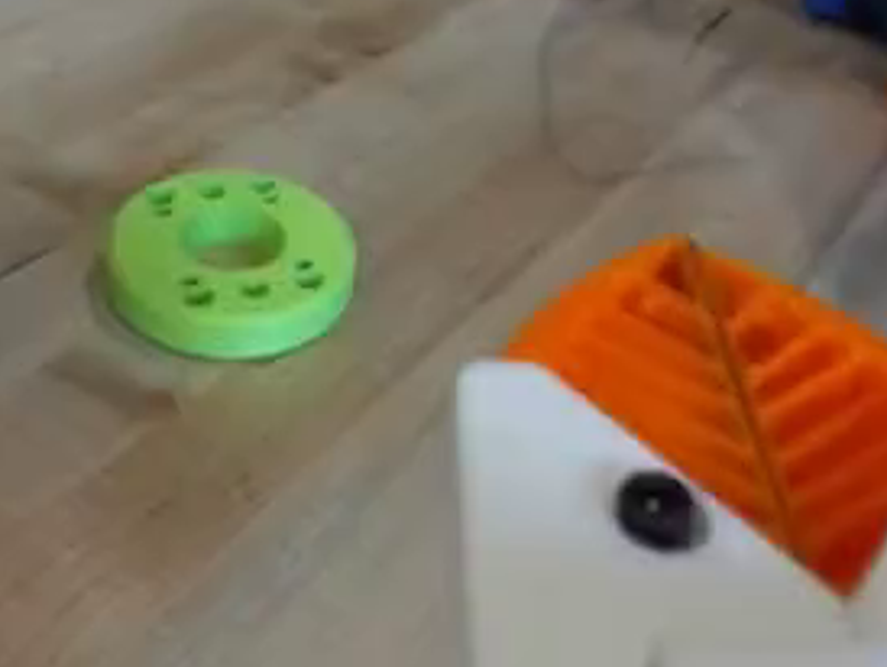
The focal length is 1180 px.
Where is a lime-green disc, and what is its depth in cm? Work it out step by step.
Position in the image: (228, 237)
Edge pixels: (108, 265), (354, 265)
Size in pixels = 354 - 108 = 246 px
Actual size ≈ 8.5 cm
Distance = focal length * actual size / size in pixels = 1180 * 8.5 / 246 = 40.8 cm
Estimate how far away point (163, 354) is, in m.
0.399
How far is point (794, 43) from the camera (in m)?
0.646
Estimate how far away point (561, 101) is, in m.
0.565
